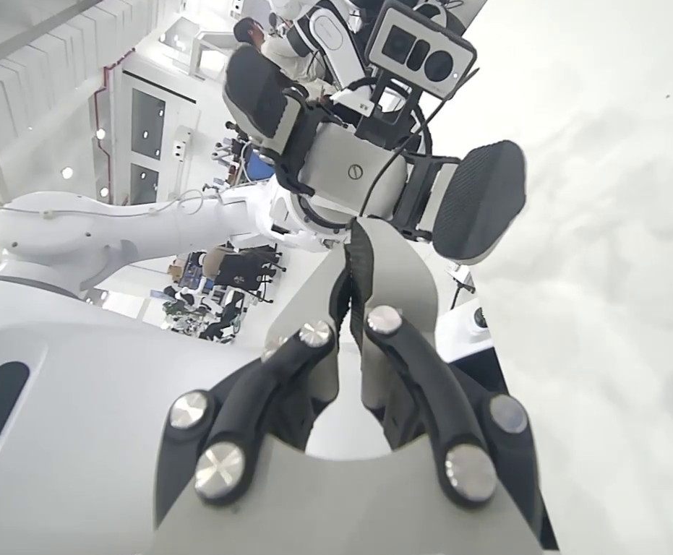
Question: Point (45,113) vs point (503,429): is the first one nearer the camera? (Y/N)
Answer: N

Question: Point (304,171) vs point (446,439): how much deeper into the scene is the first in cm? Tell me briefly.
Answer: 12.2 centimeters farther.

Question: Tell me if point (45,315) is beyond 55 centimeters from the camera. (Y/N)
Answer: N

